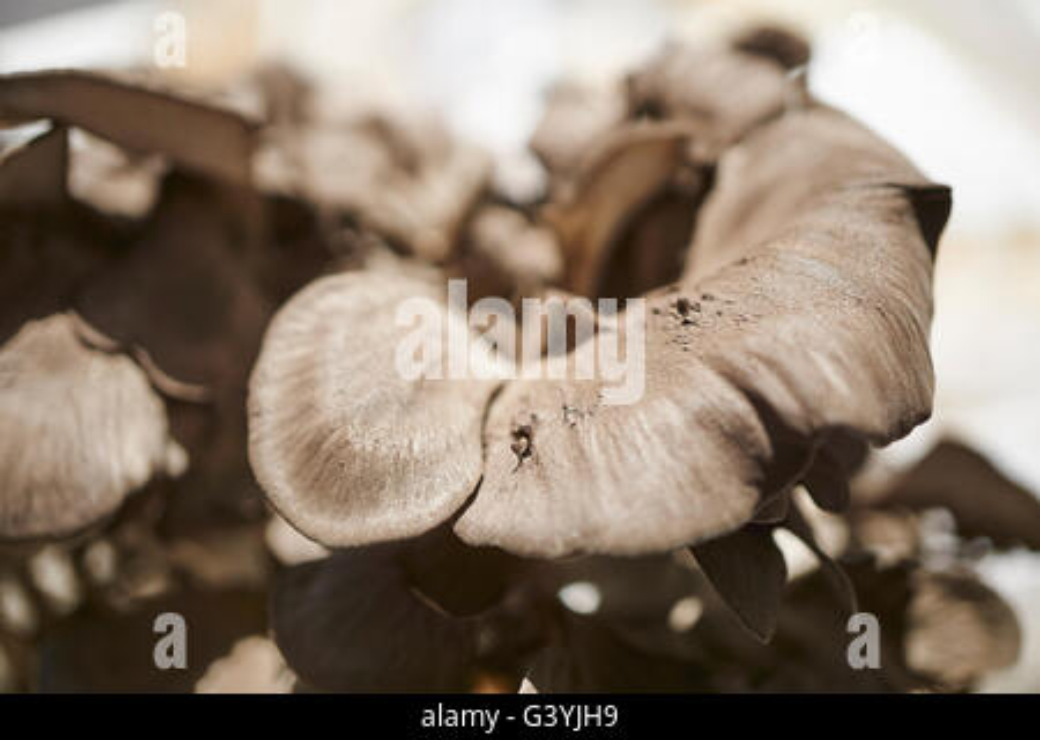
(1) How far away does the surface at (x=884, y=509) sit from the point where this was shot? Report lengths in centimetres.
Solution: ~29.0 centimetres
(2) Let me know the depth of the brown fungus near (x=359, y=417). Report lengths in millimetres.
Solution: ~193 millimetres
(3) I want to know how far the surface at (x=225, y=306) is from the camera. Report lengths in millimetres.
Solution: ~242 millimetres
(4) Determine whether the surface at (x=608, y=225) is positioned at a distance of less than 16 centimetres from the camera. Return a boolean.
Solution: False
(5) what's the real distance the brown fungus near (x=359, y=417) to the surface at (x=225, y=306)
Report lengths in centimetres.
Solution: ~6.3 centimetres
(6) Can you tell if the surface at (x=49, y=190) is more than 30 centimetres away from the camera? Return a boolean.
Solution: False
